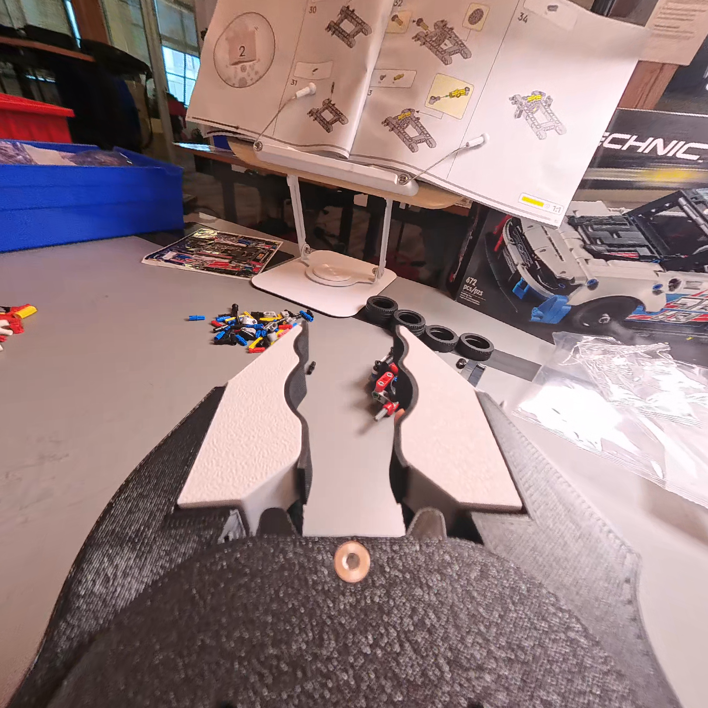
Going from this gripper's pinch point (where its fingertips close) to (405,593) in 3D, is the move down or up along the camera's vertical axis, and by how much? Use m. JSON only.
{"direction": "down", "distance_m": 0.051}

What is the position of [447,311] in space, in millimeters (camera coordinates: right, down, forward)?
(145, -65, 460)

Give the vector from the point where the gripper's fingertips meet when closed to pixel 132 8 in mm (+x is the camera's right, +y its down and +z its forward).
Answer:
(-3126, -4866, 4040)

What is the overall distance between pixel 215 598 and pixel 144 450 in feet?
0.66

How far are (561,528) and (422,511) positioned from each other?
27mm

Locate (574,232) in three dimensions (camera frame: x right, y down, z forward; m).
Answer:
(0.270, -0.149, 0.364)

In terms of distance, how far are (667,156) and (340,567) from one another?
1.526ft

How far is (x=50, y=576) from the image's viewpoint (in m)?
0.14

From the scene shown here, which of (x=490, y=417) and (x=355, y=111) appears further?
(x=355, y=111)

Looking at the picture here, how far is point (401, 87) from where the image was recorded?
1.045 feet

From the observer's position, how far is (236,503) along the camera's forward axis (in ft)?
0.20

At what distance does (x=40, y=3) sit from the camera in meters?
4.26

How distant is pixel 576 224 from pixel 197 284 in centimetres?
48.9

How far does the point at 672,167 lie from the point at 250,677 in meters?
0.48

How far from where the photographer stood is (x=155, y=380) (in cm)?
25.6

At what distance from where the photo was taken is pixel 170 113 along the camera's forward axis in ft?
15.76

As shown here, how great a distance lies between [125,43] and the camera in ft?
14.07

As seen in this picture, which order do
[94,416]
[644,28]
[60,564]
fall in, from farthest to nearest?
[644,28], [94,416], [60,564]

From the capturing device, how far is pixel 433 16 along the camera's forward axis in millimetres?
306

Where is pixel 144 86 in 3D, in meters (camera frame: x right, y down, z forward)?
(-2.164, -2.766, 3.072)

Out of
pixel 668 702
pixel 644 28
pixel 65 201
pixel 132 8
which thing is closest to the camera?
pixel 668 702

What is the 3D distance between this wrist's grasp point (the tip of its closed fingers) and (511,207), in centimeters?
28.1

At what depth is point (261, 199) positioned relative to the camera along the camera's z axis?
1.97 m

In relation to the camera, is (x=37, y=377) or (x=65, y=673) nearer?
(x=65, y=673)

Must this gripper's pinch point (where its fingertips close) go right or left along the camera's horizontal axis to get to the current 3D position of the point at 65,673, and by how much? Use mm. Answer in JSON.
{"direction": "left", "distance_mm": 40}

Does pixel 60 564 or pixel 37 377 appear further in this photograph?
pixel 37 377

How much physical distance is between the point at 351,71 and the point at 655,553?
50.5 centimetres
